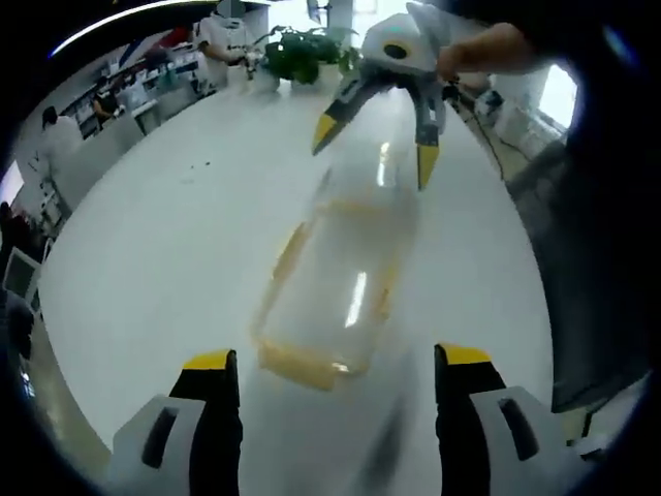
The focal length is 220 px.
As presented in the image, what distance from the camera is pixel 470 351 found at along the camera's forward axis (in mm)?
84

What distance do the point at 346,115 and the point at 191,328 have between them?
280 mm

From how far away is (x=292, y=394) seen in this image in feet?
0.484

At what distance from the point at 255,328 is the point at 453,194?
1.080 ft

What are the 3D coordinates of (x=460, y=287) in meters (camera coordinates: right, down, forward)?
(0.134, 0.043, 0.210)

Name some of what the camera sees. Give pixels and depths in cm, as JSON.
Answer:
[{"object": "round white table", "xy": [156, 258], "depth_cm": 21.7}]

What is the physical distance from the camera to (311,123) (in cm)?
44.5

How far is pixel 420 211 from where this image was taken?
0.278 metres

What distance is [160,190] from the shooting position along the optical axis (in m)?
0.304

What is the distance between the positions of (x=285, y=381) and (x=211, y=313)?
9.9cm

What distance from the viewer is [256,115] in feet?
1.646

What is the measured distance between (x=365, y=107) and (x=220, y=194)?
19.07 inches

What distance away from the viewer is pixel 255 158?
0.347 meters

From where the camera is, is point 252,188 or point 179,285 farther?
point 252,188

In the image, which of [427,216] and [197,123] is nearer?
[427,216]

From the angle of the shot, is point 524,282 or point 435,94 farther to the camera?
point 524,282

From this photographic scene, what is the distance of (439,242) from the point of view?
0.808ft

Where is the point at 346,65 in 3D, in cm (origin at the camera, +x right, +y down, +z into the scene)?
(3.7, -71.5, 63.7)
